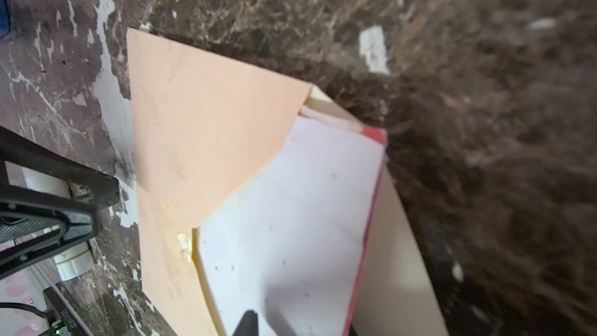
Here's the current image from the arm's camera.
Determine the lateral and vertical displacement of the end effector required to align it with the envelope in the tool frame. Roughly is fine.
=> Needs 3 cm to the left and 5 cm up to point at the envelope.
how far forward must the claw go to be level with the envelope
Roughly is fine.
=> Roughly 4 cm ahead of the tips.
